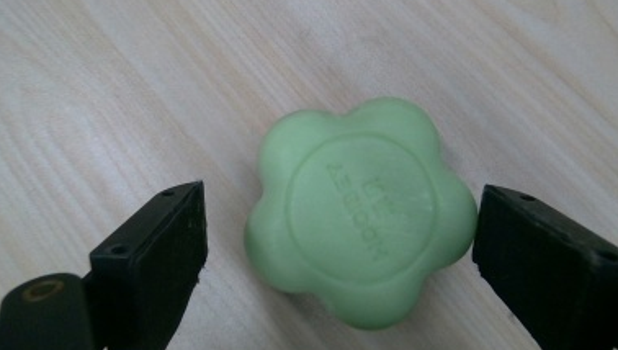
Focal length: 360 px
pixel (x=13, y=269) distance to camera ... 12.4 centimeters
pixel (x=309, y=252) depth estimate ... 9.1 centimeters
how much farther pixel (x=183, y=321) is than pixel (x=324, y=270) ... 3.2 centimeters
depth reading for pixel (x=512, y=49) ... 13.2 centimeters
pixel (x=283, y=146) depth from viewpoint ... 9.6 centimeters
